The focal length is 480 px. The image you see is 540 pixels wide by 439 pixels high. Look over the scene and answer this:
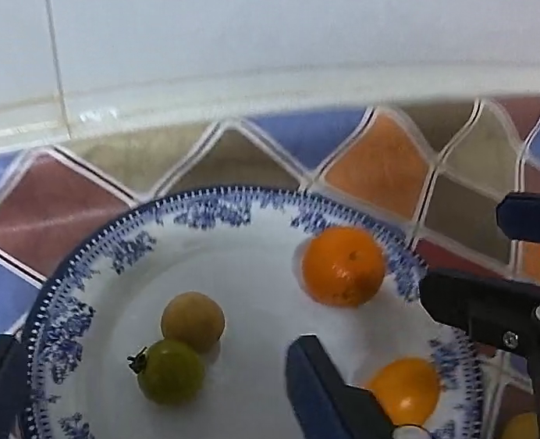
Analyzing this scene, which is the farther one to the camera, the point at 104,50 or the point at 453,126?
the point at 453,126

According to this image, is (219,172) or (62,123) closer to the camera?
(62,123)

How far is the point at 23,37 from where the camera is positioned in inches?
8.44

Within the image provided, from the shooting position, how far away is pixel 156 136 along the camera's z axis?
0.868ft

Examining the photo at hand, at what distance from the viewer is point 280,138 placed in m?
0.29

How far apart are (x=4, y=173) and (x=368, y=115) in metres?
0.23

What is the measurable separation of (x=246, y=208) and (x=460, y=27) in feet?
0.74

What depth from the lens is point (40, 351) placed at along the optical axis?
0.19 metres

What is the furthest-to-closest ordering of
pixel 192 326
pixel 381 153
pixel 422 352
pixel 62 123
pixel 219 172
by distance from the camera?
pixel 381 153, pixel 219 172, pixel 62 123, pixel 422 352, pixel 192 326

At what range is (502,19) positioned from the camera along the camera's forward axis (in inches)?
13.71

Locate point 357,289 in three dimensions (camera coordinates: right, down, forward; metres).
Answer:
(0.044, 0.034, 0.231)

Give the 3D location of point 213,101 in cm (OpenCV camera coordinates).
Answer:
(-3.3, -7.2, 28.4)

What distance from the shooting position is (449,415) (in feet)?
0.66

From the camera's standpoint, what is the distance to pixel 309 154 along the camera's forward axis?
307mm

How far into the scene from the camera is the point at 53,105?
9.86 inches

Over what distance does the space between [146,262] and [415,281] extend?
146 millimetres

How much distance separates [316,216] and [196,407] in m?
0.13
